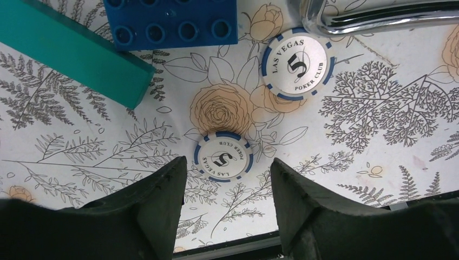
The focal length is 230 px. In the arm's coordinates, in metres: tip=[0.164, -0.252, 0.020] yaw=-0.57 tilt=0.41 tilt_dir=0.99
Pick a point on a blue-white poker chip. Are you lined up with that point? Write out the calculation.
Blue-white poker chip: pixel (223, 154)
Where the gripper would land: (227, 154)
Gap right in the image ≈ -0.003 m
Gap up in the image ≈ -0.001 m
Image right, in the arm's axes = (cos(yaw), sin(yaw)) = (cos(-0.57), sin(-0.57)) = (0.842, -0.540)
Image up, in the arm's axes = (-sin(yaw), cos(yaw)) = (0.540, 0.842)
Move = gap right × image right + gap up × image up = -0.003 × (0.842, -0.540) + (-0.001) × (0.540, 0.842) = (-0.003, 0.001) m
Goal = tip + move = (0.164, -0.252) + (-0.003, 0.001) = (0.161, -0.251) m
Length of the move = √((-0.003)² + 0.001²) = 0.003 m
Lined up (within 0.02 m)? 0.003 < 0.02, so yes
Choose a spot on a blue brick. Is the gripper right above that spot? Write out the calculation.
Blue brick: pixel (153, 24)
Where the gripper would land: (227, 154)
Gap right in the image ≈ -0.035 m
Gap up in the image ≈ 0.080 m
Image right, in the arm's axes = (cos(yaw), sin(yaw)) = (cos(-0.57), sin(-0.57)) = (0.842, -0.540)
Image up, in the arm's axes = (-sin(yaw), cos(yaw)) = (0.540, 0.842)
Move = gap right × image right + gap up × image up = -0.035 × (0.842, -0.540) + 0.080 × (0.540, 0.842) = (0.014, 0.086) m
Goal = tip + move = (0.164, -0.252) + (0.014, 0.086) = (0.178, -0.166) m
Length of the move = √(0.014² + 0.086²) = 0.087 m
Lined up (within 0.02 m)? 0.087 ≥ 0.02, so no
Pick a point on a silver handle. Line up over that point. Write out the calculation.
Silver handle: pixel (426, 13)
Where the gripper would land: (227, 154)
Gap right in the image ≈ 0.095 m
Gap up in the image ≈ 0.085 m
Image right, in the arm's axes = (cos(yaw), sin(yaw)) = (cos(-0.57), sin(-0.57)) = (0.842, -0.540)
Image up, in the arm's axes = (-sin(yaw), cos(yaw)) = (0.540, 0.842)
Move = gap right × image right + gap up × image up = 0.095 × (0.842, -0.540) + 0.085 × (0.540, 0.842) = (0.126, 0.020) m
Goal = tip + move = (0.164, -0.252) + (0.126, 0.020) = (0.290, -0.232) m
Length of the move = √(0.126² + 0.020²) = 0.128 m
Lined up before the move (within 0.02 m)? 0.128 ≥ 0.02, so no
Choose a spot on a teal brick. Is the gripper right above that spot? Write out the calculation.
Teal brick: pixel (39, 32)
Where the gripper would land: (227, 154)
Gap right in the image ≈ -0.092 m
Gap up in the image ≈ 0.077 m
Image right, in the arm's axes = (cos(yaw), sin(yaw)) = (cos(-0.57), sin(-0.57)) = (0.842, -0.540)
Image up, in the arm's axes = (-sin(yaw), cos(yaw)) = (0.540, 0.842)
Move = gap right × image right + gap up × image up = -0.092 × (0.842, -0.540) + 0.077 × (0.540, 0.842) = (-0.036, 0.115) m
Goal = tip + move = (0.164, -0.252) + (-0.036, 0.115) = (0.128, -0.137) m
Length of the move = √((-0.036)² + 0.115²) = 0.121 m
Lined up (within 0.02 m)? 0.121 ≥ 0.02, so no
